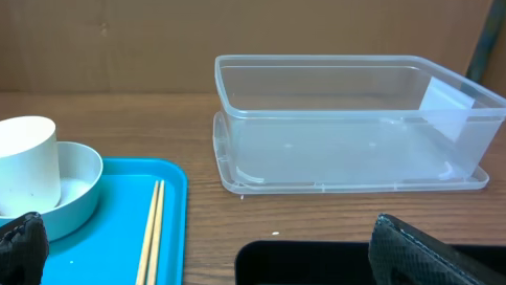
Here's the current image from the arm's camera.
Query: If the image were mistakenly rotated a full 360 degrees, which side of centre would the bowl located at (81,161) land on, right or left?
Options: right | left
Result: left
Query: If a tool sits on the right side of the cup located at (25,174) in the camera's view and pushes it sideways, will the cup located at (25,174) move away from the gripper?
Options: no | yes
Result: yes
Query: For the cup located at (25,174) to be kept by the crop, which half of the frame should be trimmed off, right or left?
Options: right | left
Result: right
